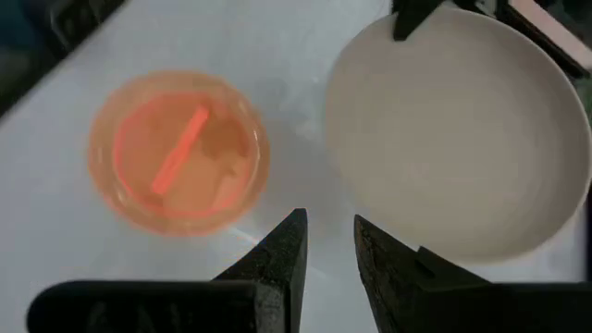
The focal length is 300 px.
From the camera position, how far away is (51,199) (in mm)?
239

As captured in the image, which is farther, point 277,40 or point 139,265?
point 277,40

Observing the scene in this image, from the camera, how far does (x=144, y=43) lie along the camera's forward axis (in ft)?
0.990

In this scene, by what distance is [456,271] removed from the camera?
63 millimetres

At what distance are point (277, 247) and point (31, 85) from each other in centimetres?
30.0

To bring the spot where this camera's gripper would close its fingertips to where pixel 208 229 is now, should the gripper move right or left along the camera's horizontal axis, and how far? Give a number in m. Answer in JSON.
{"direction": "left", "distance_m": 0.091}

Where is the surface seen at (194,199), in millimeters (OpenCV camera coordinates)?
(-95, 28, 275)

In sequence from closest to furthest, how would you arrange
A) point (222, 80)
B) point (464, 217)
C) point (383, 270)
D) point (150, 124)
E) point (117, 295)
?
1. point (117, 295)
2. point (383, 270)
3. point (464, 217)
4. point (150, 124)
5. point (222, 80)

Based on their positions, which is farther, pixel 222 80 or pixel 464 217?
pixel 222 80

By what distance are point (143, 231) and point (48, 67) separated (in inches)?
6.65

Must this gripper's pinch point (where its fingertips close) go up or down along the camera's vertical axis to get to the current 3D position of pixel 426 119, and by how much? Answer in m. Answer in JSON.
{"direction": "up", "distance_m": 0.059}

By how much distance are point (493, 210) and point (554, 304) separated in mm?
224

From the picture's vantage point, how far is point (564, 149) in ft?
0.742

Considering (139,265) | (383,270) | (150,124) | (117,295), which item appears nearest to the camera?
(117,295)

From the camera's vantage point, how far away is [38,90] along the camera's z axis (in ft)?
0.838

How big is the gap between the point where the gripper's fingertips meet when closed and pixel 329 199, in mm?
223

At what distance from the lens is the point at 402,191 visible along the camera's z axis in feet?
0.766

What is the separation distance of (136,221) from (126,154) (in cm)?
6.1

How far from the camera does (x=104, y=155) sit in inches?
9.90

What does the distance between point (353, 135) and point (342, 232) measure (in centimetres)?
13.1

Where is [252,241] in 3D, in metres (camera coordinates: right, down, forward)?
(-0.044, 0.069, 0.288)

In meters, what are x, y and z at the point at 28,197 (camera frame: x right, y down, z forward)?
(-0.212, 0.022, 0.234)

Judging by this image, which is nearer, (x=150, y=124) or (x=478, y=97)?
(x=478, y=97)

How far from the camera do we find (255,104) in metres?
0.328

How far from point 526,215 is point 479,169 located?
4.5 centimetres

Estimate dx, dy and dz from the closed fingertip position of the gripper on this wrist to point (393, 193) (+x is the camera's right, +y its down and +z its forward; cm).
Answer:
(6.3, 0.0, 12.2)

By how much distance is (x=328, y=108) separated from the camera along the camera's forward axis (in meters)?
0.230
